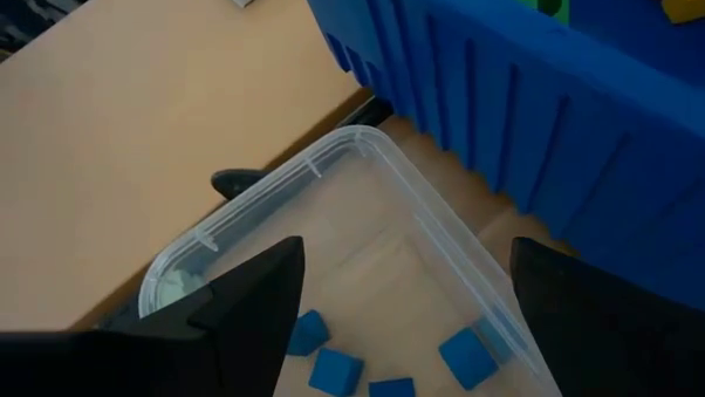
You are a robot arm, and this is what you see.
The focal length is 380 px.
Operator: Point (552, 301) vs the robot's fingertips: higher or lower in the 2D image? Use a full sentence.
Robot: Point (552, 301) is lower in the 2D image.
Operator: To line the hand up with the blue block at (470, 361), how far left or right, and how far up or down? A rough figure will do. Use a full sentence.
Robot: In the plane normal to the approach direction, the tool must move to align with the blue block at (470, 361) by 61 mm right and 169 mm down.
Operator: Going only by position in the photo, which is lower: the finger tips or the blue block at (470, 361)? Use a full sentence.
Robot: In the photo, the blue block at (470, 361) appears lower than the finger tips.
